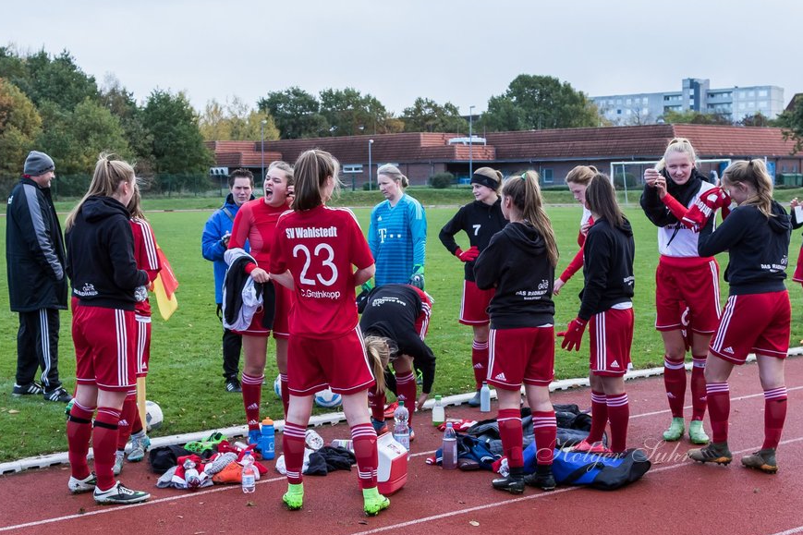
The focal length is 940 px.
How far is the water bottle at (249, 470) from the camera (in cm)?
618.0
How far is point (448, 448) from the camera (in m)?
6.668
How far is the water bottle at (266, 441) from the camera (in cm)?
693.8
